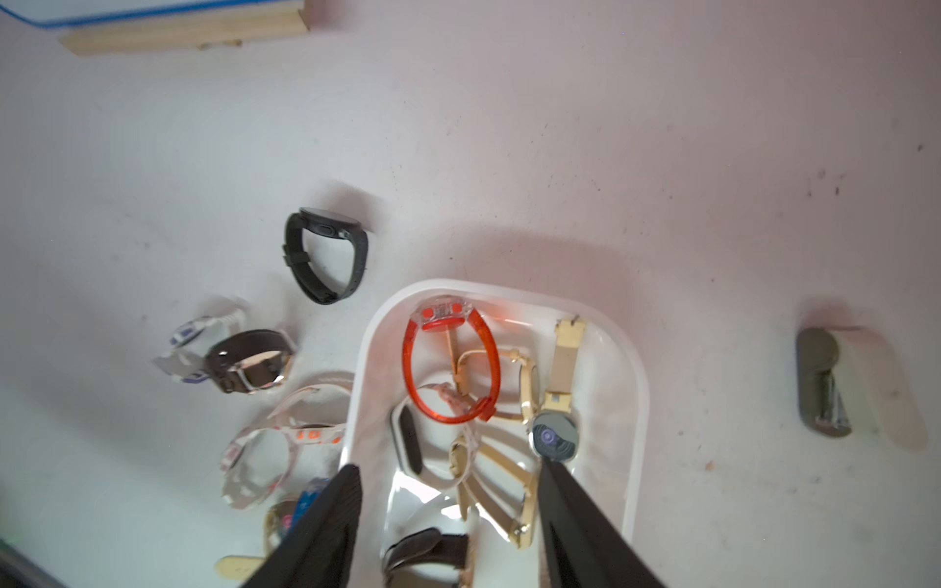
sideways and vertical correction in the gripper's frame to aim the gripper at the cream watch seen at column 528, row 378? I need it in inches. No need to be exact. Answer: Right by 2 in, then down by 2 in.
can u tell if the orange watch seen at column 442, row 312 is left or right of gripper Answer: Left.
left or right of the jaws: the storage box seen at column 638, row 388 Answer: Right.
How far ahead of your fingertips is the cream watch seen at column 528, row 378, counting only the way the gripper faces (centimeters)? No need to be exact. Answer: 11 cm.
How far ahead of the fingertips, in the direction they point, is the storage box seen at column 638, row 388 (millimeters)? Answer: 75 mm.
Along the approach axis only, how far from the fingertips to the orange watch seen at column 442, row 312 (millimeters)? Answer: 122 mm.
